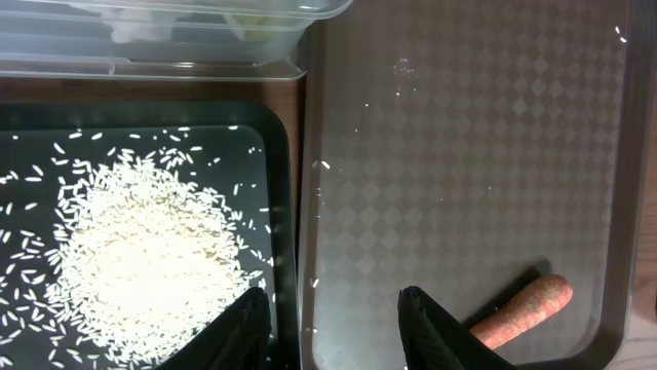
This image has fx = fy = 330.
To centre the rice in a zoomed-in view, which direction should the image itself be dragged, right or left?
right

Is the rice in the direction the gripper goes when it moves left in the camera image?
yes

